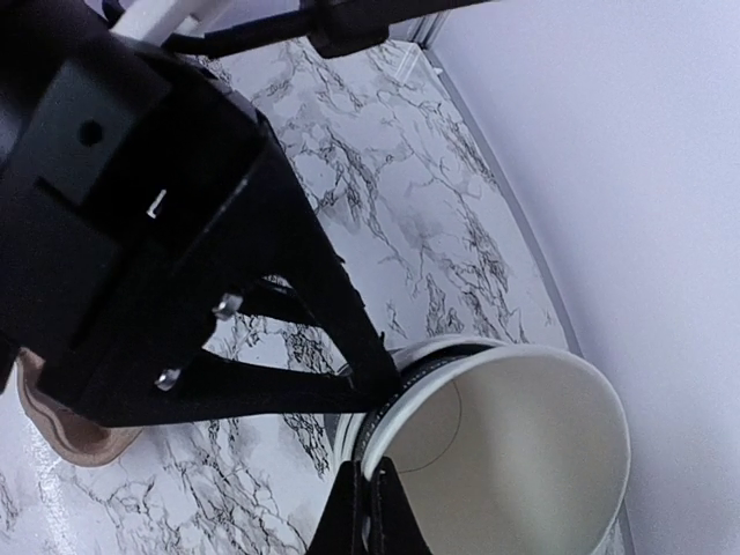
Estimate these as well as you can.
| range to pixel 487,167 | 50.5 centimeters |
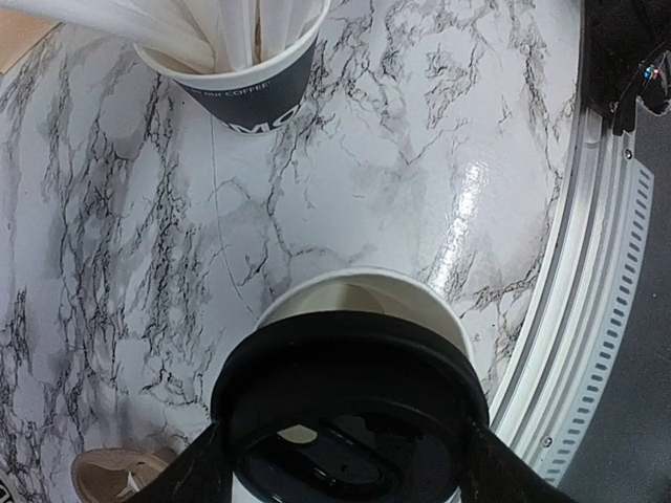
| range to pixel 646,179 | 25.7 centimeters |
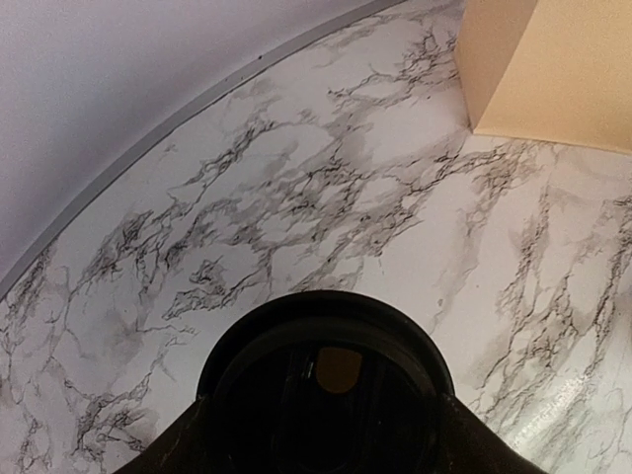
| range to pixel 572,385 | 21.1 centimeters |
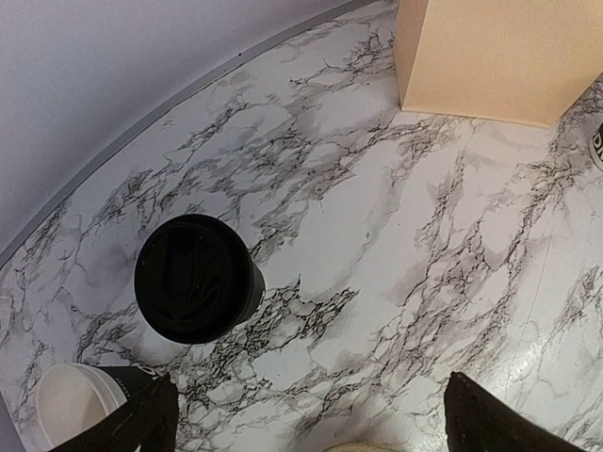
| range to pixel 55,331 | 31.3 centimeters |
